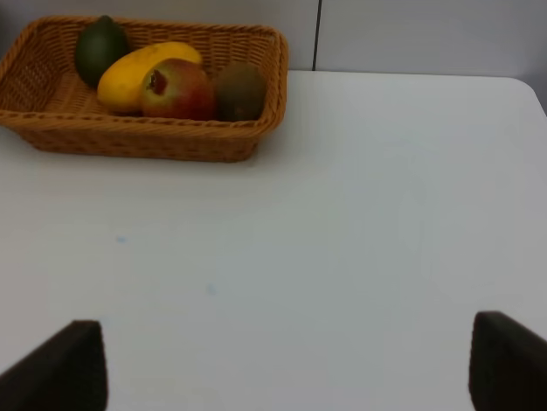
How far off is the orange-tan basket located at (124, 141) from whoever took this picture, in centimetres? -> Somewhere near 52.7 centimetres.
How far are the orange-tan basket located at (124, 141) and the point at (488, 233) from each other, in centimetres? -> Best guess: 36.4 centimetres.
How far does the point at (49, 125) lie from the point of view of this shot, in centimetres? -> Depth: 49.1 centimetres.
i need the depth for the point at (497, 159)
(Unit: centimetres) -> Somewhere near 57.4 centimetres.
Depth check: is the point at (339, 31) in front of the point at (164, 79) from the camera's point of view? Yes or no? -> no
